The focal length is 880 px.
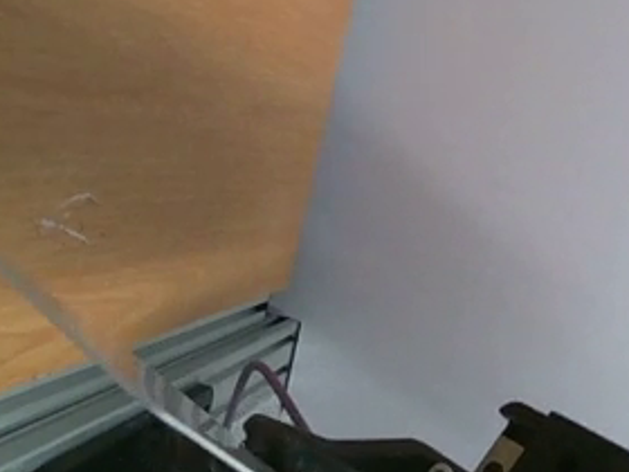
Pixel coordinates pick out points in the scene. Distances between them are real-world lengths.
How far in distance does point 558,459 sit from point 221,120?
38.6 cm

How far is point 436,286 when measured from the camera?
77.9 centimetres

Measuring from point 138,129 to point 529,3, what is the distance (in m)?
0.414

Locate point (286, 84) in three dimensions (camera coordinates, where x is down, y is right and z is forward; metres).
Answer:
(-0.109, -0.019, 0.639)

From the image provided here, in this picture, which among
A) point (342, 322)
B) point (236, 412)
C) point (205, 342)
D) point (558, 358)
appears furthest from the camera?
point (342, 322)

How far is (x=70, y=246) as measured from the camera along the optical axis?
421mm

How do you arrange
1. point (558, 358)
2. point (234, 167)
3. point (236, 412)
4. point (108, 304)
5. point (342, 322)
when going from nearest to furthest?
1. point (108, 304)
2. point (234, 167)
3. point (236, 412)
4. point (558, 358)
5. point (342, 322)

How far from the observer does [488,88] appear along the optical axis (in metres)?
0.747

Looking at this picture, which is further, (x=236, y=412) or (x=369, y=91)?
(x=369, y=91)

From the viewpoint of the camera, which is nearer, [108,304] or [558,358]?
[108,304]

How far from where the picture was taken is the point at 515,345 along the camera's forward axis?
2.488 ft

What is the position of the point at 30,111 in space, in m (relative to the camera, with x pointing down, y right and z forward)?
(-0.050, -0.112, 0.366)

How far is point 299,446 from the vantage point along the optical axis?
0.147m

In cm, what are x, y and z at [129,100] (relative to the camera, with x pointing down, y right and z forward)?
(-6.6, -8.8, 43.7)

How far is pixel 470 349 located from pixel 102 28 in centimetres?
48.3

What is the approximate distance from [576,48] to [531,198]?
13.4 cm

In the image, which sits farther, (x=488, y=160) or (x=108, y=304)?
(x=488, y=160)

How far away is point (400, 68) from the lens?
76.8cm

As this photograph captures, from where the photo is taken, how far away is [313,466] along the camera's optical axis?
0.479 feet

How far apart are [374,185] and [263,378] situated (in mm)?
193

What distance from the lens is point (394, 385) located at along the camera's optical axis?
805 mm

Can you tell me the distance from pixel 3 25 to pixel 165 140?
153mm

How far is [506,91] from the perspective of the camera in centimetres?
74.2
